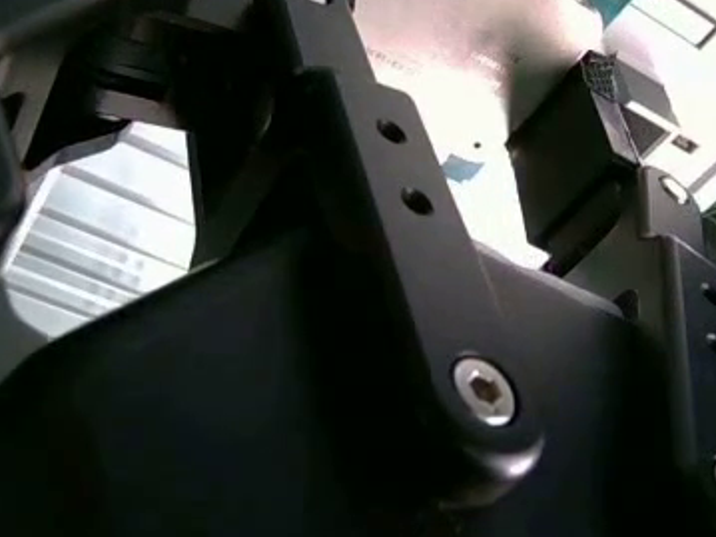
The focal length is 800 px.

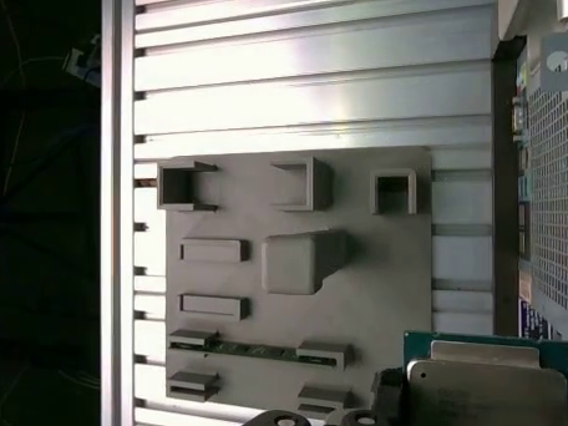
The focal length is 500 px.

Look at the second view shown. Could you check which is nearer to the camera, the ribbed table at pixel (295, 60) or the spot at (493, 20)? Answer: Between the spot at (493, 20) and the ribbed table at pixel (295, 60), the nearer to the camera turns out to be the spot at (493, 20).
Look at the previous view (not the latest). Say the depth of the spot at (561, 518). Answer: The distance between the lens and the spot at (561, 518) is 7.4 cm.
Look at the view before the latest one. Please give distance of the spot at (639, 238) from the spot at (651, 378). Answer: The 3D distance between the spot at (639, 238) and the spot at (651, 378) comes to 2.8 cm.
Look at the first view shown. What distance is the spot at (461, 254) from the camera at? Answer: The spot at (461, 254) appears at a camera distance of 8.1 cm.
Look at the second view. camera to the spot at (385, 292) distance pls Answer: The camera's distance to the spot at (385, 292) comes out to 33.8 cm.
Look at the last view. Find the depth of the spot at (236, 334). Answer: The z-distance from the camera to the spot at (236, 334) is 36.2 cm.
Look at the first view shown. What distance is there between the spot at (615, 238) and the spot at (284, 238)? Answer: A straight line from the spot at (615, 238) to the spot at (284, 238) would be 6.0 cm long.
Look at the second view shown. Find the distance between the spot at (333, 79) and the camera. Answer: The estimated depth of the spot at (333, 79) from the camera is 35.7 cm.
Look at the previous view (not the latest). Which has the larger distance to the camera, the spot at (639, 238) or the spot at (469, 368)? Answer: Of the spot at (639, 238) and the spot at (469, 368), the one sitting further away is the spot at (639, 238).
